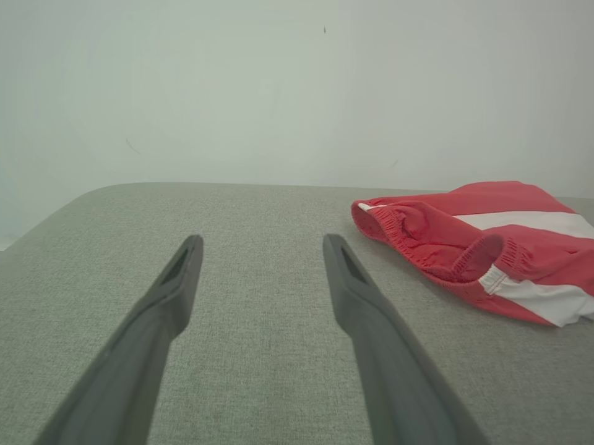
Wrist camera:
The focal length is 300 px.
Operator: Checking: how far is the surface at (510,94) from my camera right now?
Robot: 0.652 meters.
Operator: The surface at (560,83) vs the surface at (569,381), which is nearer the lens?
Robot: The surface at (569,381) is in front.
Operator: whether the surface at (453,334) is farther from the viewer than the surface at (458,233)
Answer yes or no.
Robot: No.
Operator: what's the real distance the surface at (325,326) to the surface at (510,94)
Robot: My estimate is 0.671 meters.
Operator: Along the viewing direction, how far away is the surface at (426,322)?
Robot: That's 0.256 meters.
